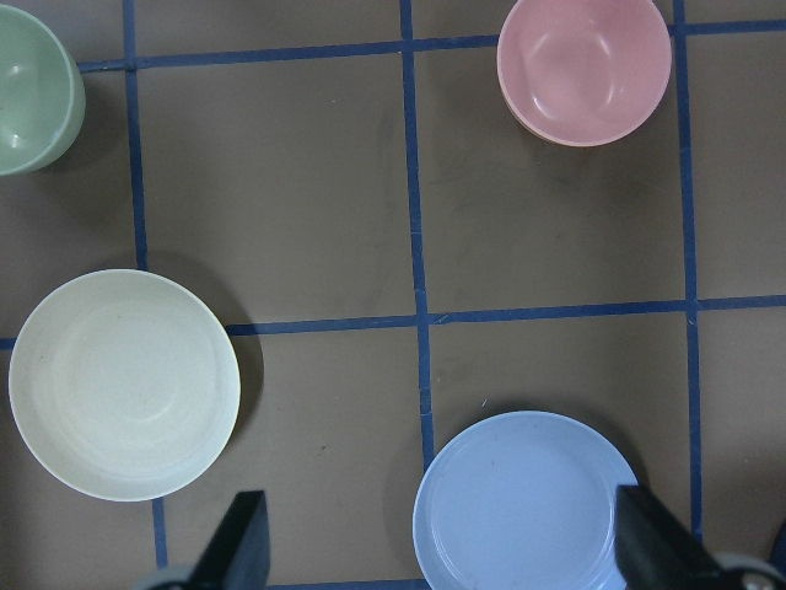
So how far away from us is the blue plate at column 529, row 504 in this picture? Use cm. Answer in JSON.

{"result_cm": 51.0}

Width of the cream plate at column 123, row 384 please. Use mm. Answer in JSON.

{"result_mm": 196}

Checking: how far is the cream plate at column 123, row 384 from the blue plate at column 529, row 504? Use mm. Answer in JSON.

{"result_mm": 378}

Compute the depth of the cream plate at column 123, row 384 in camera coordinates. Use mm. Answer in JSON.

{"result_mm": 506}

